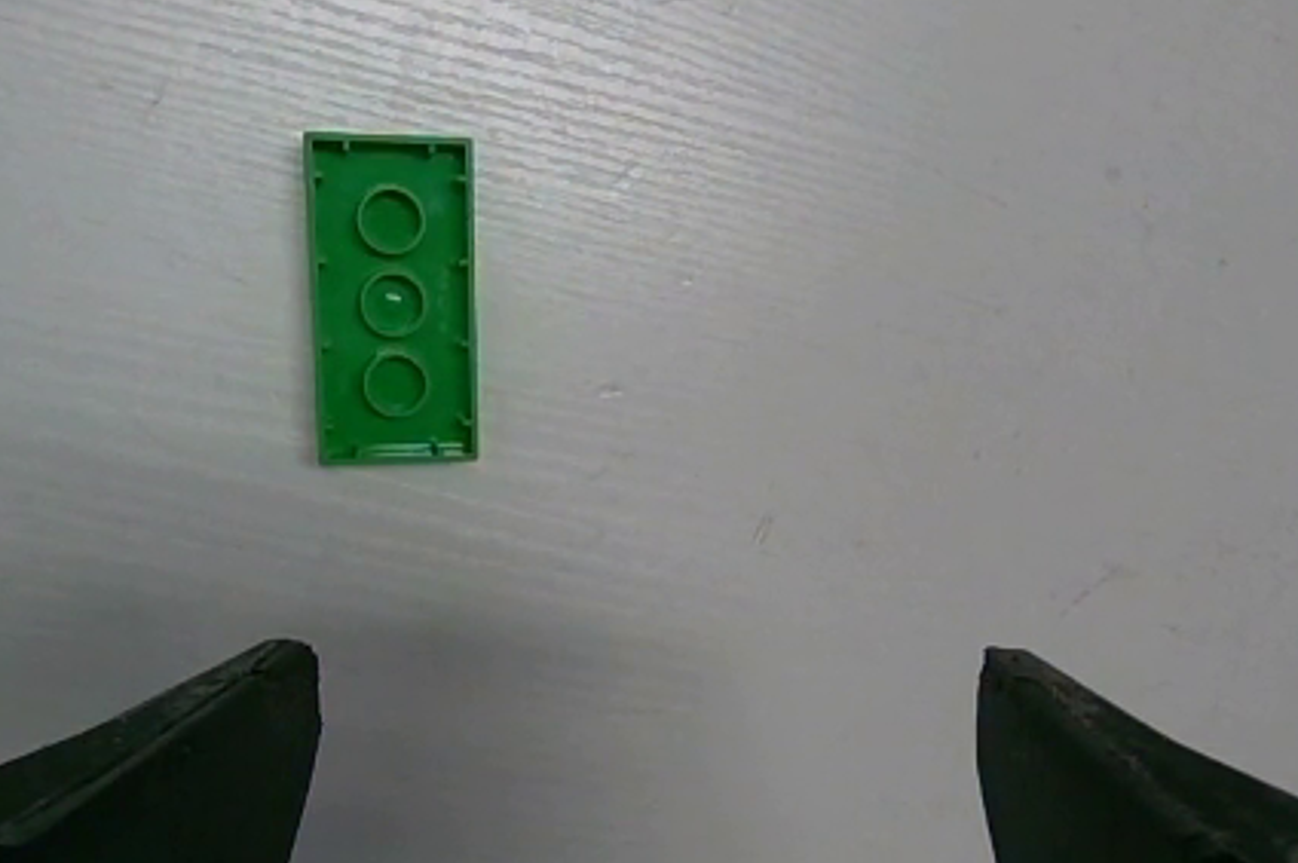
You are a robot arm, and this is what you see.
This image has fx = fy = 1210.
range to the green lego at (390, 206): 23.6 centimetres
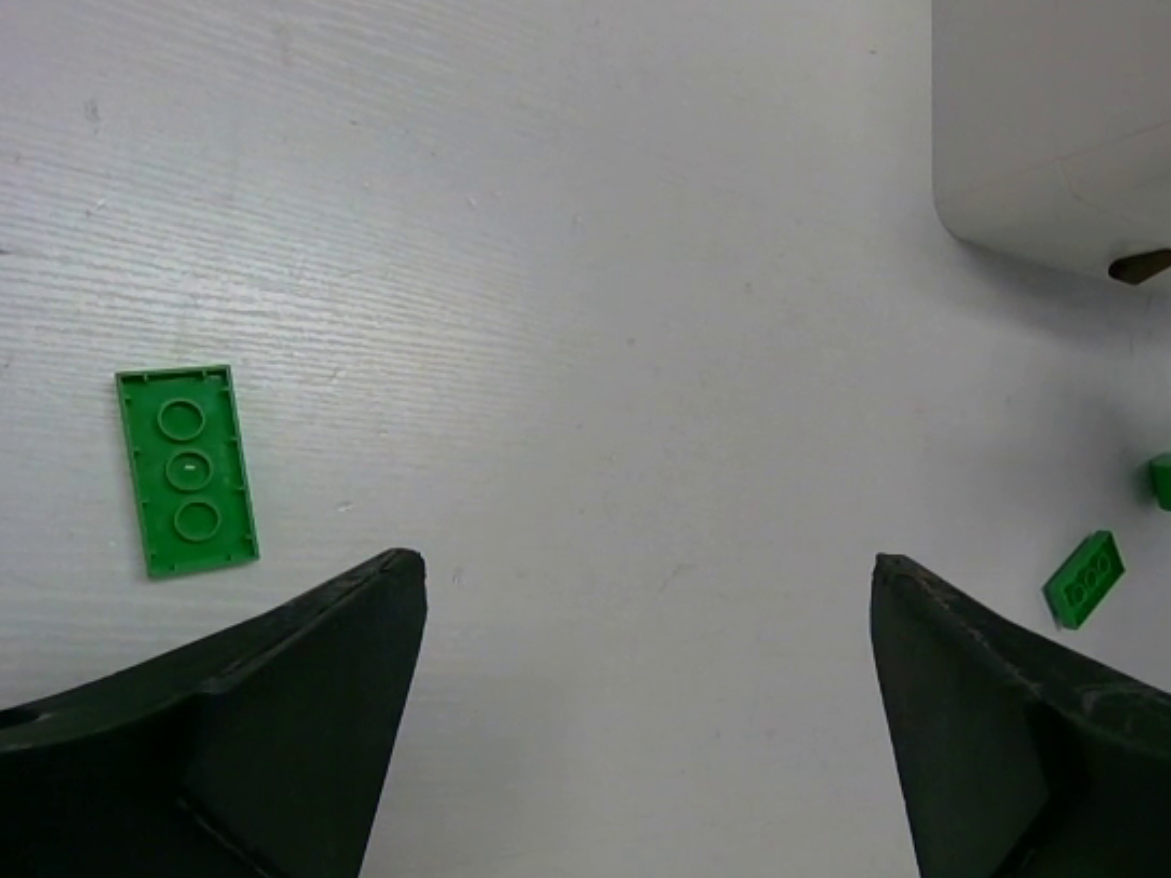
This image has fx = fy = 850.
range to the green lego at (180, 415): 26.7 centimetres
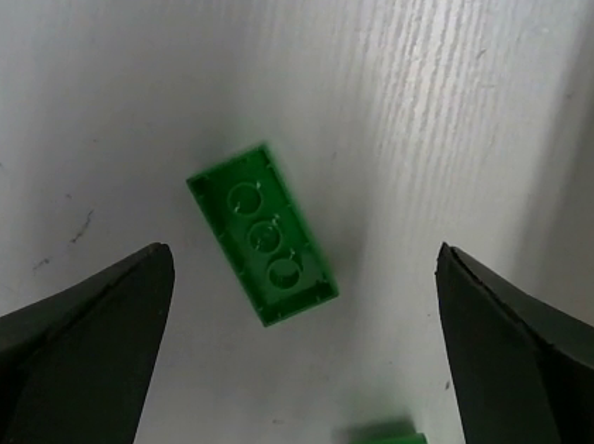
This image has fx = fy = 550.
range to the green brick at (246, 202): 20.5 centimetres
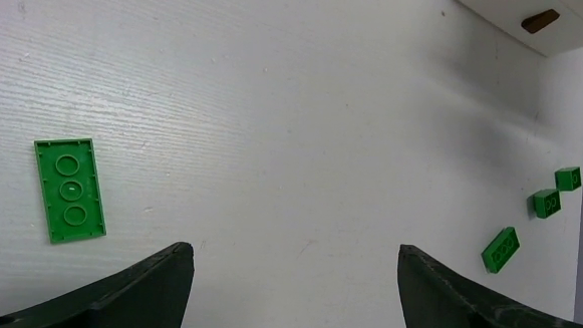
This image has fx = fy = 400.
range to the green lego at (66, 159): 24.9 centimetres
